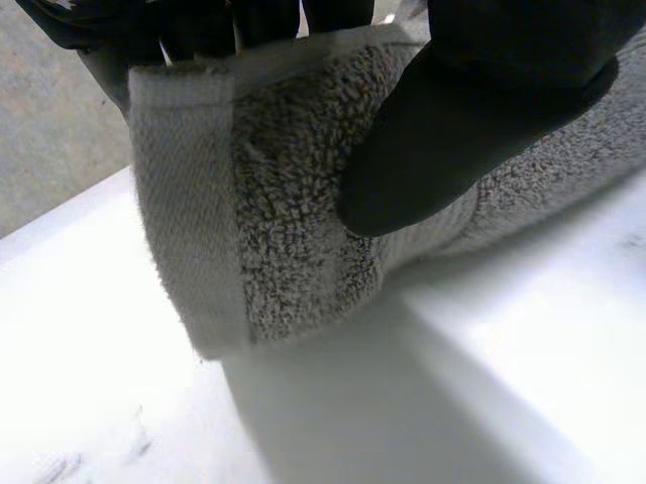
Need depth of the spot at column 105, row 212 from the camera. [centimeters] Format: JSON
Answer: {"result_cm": 52.0}
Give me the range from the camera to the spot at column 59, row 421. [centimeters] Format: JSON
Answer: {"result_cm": 27.1}
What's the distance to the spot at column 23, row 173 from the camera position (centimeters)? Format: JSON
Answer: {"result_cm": 60.8}
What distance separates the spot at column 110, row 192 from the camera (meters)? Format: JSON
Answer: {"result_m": 0.578}
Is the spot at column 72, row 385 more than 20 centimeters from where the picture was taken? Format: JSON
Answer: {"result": true}
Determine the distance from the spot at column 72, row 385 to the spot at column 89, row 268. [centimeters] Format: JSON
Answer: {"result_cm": 15.4}
